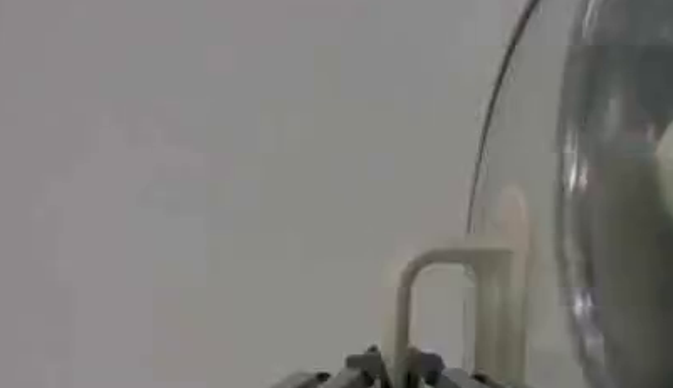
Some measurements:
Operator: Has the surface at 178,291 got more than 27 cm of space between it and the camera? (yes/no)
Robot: yes
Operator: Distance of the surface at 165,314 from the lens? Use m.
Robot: 0.493 m
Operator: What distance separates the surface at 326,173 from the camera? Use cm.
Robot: 48.5 cm
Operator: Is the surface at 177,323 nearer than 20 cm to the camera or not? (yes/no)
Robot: no
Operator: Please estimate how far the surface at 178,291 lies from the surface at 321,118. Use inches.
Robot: 7.7 in
